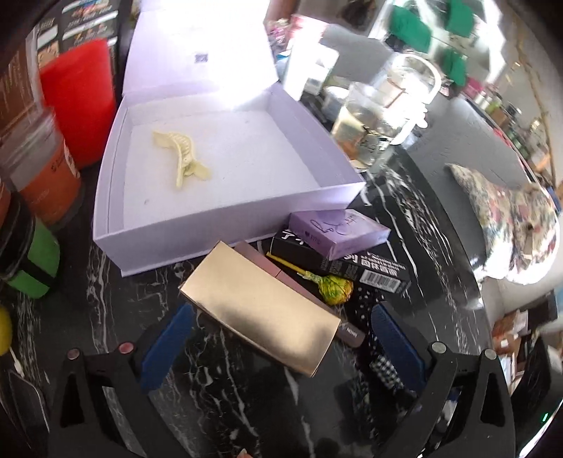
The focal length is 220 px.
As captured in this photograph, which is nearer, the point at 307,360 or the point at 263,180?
the point at 307,360

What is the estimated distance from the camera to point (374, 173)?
29.7 centimetres

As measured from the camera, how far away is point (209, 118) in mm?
260

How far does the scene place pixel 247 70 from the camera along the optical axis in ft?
0.786

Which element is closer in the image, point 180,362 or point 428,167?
point 180,362

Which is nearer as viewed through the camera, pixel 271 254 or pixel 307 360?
pixel 307 360

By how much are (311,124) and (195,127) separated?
152mm

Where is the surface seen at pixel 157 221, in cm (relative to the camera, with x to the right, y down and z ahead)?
(-7.4, -1.0, 11.5)

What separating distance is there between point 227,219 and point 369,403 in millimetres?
198

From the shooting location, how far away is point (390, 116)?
0.188 m

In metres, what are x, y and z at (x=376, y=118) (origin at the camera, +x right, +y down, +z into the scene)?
(0.107, -0.134, 0.196)

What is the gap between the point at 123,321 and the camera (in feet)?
0.416

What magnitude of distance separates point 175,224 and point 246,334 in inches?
3.16

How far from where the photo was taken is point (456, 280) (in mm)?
239

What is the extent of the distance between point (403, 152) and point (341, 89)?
0.605 feet

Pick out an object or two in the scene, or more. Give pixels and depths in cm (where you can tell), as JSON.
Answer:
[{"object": "open white box", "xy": [225, 226], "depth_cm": 15.2}, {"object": "gold box", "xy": [260, 310], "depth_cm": 12.6}, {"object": "red canister", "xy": [79, 102]}, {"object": "purple box", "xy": [340, 231], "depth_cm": 16.1}, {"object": "yellow hair clip", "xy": [181, 159], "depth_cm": 18.8}, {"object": "floral cushion", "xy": [507, 226]}]

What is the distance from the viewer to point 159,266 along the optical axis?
156 mm

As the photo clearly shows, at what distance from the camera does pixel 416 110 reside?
283 mm
